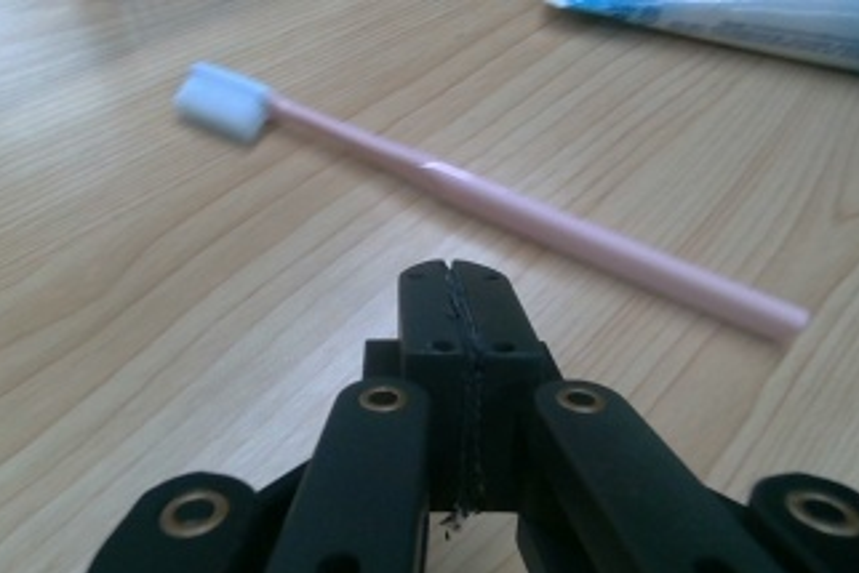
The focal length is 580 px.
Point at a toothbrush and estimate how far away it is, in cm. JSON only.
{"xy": [513, 211], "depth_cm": 17.1}
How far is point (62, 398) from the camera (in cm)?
13.1
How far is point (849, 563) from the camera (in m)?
0.05
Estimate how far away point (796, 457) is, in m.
0.15
